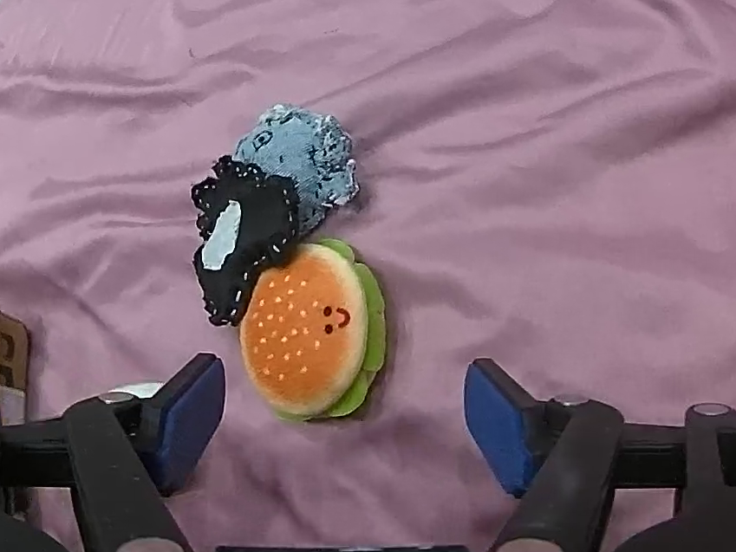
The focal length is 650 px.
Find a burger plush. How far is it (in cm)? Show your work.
Position in the image: (315, 315)
Edges: (307, 243), (318, 417)
Span in the image = sqrt((318 - 307)**2 + (417 - 243)**2) = 174 px
Actual span ~ 5.9 cm
Distance = focal length * actual span / span in the image = 650 * 5.9 / 174 = 22.0 cm
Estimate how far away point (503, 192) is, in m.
0.23
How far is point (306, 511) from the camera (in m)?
0.21
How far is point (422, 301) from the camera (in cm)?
22.3
